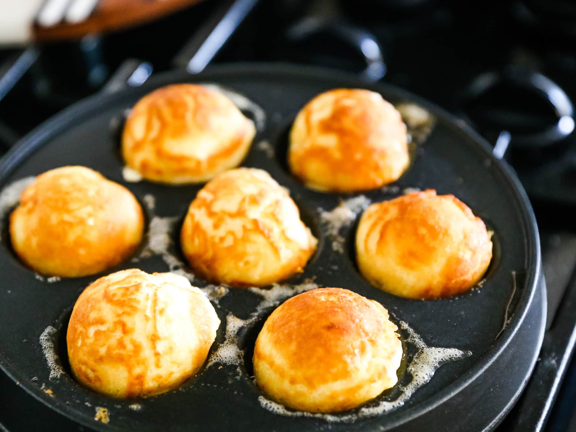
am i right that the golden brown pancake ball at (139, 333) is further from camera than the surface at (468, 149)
nope
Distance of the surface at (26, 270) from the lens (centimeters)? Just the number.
37.9
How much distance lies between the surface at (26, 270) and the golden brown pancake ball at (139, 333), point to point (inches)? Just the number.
2.4
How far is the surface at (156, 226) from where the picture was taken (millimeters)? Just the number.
395
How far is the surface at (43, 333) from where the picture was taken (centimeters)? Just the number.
35.7
